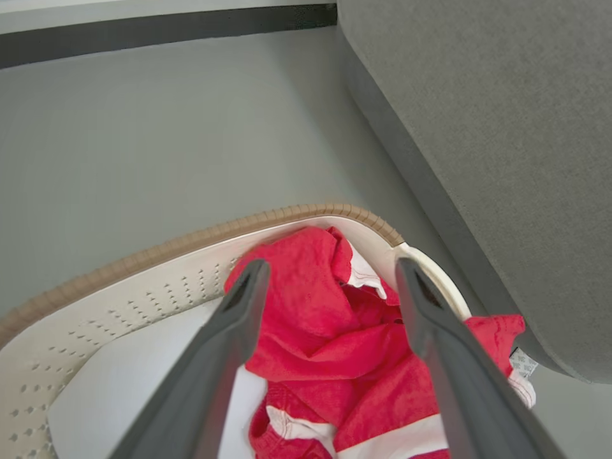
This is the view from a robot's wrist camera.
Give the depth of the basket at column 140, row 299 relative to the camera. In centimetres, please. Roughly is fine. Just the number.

23

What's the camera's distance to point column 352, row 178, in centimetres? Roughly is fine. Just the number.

46

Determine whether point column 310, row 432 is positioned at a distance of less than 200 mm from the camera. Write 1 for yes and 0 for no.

0

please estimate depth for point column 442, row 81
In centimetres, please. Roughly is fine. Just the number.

30

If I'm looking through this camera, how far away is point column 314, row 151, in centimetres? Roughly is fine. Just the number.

46

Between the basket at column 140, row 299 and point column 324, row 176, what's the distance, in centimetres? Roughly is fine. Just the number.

30

